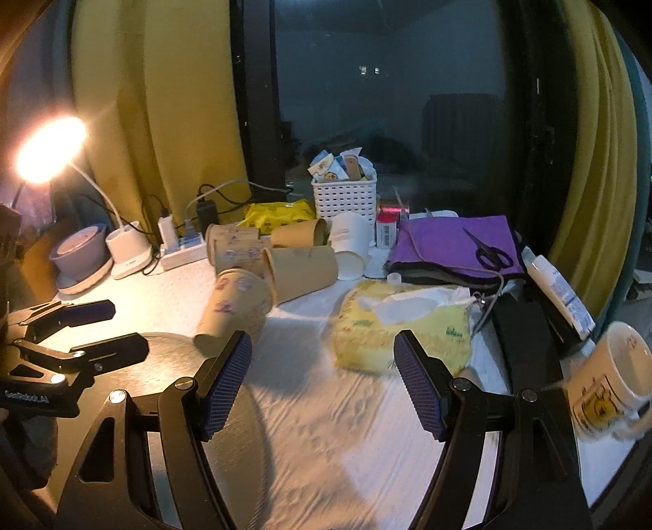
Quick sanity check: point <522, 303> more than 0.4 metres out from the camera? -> No
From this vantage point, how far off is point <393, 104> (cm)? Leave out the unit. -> 49.7
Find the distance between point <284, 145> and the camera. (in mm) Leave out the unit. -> 474
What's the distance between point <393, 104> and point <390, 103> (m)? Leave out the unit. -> 0.010
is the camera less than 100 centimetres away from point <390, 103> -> Yes
